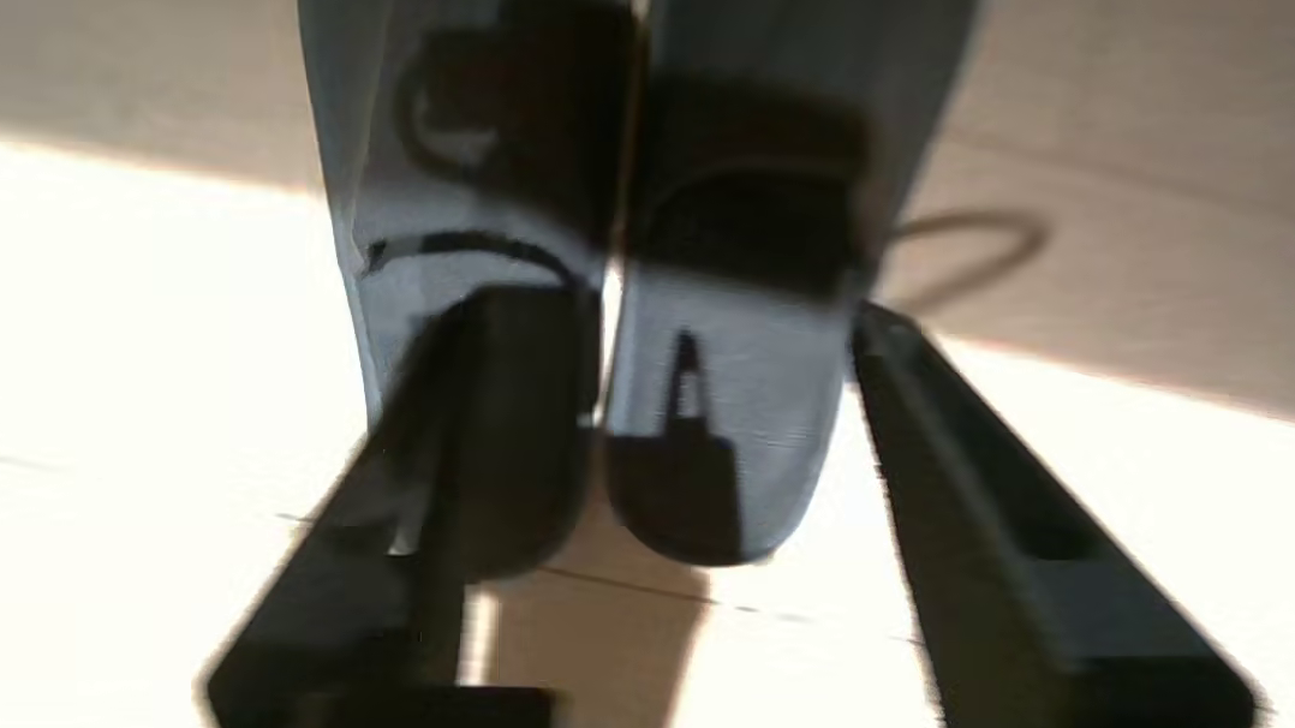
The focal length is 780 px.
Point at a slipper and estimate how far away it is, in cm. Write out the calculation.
Position in the image: (813, 3)
Opposite edges: (629, 214), (886, 243)
Span in pixels = √((886 - 629)² + (243 - 214)²) = 259 px
Physical span ≈ 9.0 cm
Distance = focal length × physical span / span in pixels = 780 × 9.0 / 259 = 27.1 cm
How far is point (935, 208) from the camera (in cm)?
27.2
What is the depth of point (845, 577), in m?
0.297
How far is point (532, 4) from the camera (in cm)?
24.9
